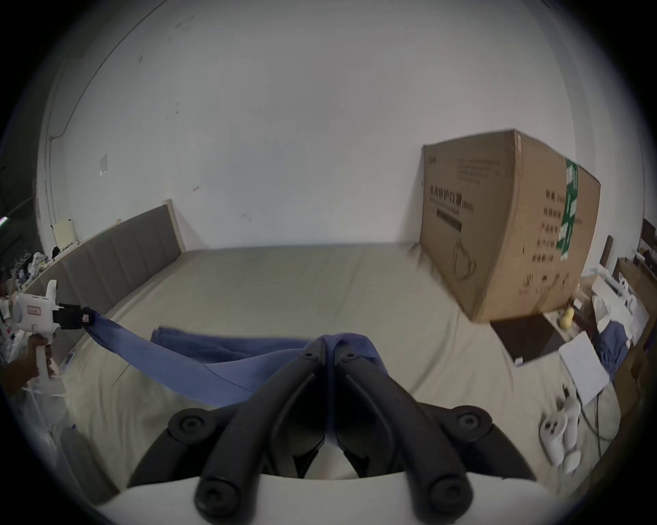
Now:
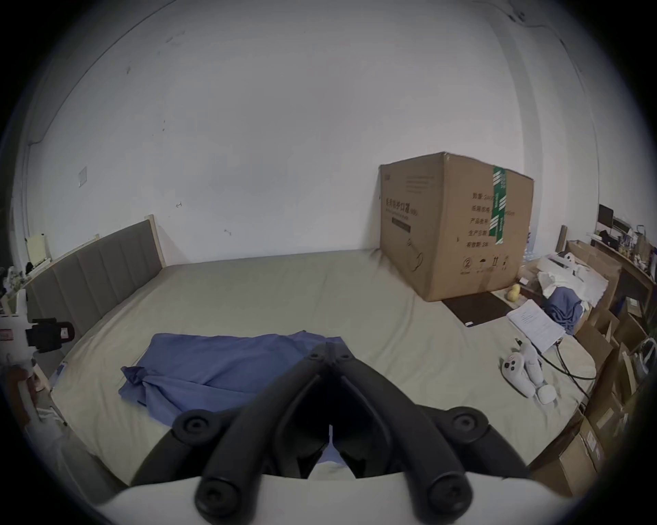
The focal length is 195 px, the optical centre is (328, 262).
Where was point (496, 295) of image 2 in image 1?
[549, 319]
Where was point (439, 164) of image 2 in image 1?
[508, 146]
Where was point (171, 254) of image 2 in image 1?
[190, 240]
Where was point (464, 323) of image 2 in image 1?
[513, 359]
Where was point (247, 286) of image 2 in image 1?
[260, 283]
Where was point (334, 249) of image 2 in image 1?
[367, 241]
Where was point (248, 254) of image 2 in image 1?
[270, 242]
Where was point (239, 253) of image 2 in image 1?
[260, 240]
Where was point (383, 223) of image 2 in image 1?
[425, 214]
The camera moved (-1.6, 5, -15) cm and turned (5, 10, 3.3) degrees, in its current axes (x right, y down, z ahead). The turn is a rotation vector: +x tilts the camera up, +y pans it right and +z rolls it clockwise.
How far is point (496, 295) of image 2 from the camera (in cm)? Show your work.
Match in image 1: (549, 319)
Lens distortion: too large to triangulate
Depth by eye ~ 60.1 cm
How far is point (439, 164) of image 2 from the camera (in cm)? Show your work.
Match in image 1: (508, 146)
Lens distortion: too large to triangulate
Depth by eye ~ 47.0 cm
